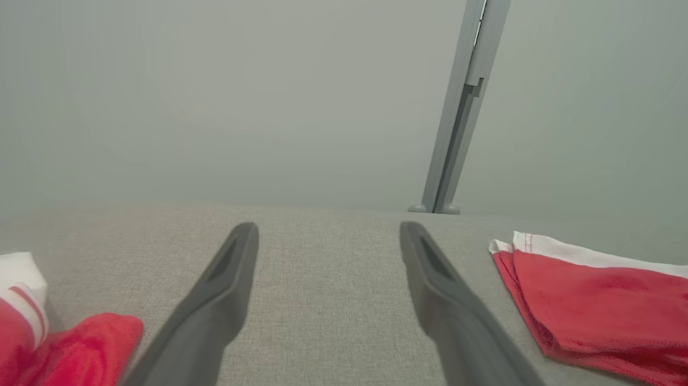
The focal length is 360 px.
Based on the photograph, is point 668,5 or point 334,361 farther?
point 668,5

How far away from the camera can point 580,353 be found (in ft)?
0.760

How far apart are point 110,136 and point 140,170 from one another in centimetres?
7.7

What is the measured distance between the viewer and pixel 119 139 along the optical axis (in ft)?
2.057

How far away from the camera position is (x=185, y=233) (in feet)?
1.118

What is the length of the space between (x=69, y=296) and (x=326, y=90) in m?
0.489

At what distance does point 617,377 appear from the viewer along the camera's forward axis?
0.226 metres

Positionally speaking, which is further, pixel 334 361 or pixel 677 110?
pixel 677 110

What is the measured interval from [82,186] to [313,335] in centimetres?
64.8

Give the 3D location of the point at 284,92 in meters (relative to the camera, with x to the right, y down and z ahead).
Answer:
(-0.103, -0.174, 0.622)

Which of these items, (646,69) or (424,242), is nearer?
(424,242)

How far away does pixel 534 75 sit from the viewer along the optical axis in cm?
65.3

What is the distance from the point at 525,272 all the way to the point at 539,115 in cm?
48.5

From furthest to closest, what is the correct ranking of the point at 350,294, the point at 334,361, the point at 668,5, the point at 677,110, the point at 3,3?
the point at 677,110 > the point at 668,5 > the point at 3,3 > the point at 350,294 > the point at 334,361

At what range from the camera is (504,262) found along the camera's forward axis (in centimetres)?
33.1

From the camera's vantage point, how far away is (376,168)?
699mm

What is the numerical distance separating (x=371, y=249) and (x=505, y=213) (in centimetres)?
53.6

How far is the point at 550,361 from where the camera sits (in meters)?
0.233

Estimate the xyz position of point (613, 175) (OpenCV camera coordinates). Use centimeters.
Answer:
(56.6, -3.7, 74.4)

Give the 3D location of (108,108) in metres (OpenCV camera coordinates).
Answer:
(-0.407, -0.148, 0.604)

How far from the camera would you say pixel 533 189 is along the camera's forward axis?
74.9 cm

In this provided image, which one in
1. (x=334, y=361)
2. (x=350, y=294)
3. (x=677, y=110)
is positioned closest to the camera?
(x=334, y=361)

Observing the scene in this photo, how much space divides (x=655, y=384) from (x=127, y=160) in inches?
29.88
